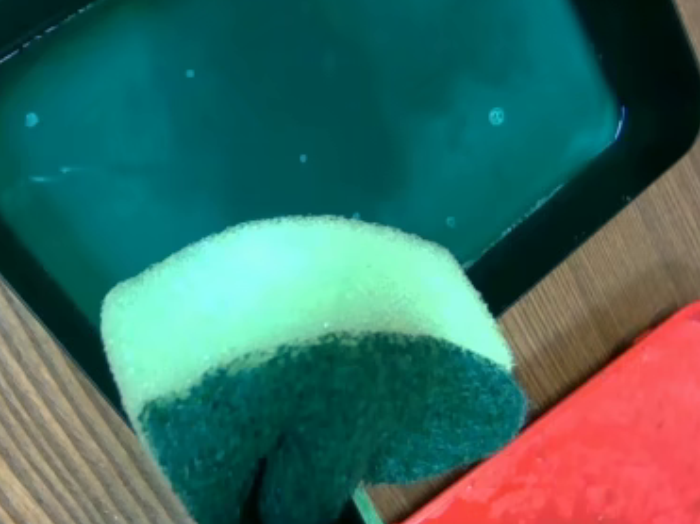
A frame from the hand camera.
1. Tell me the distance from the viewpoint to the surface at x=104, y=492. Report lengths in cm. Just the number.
22.9
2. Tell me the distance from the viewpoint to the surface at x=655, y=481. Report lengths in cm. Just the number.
34.9
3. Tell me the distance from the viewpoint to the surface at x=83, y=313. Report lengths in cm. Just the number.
21.8
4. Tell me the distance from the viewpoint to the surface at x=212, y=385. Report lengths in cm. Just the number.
6.0
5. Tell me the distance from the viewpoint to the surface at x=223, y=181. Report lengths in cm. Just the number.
23.5
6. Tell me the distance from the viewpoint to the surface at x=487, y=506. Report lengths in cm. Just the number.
30.5
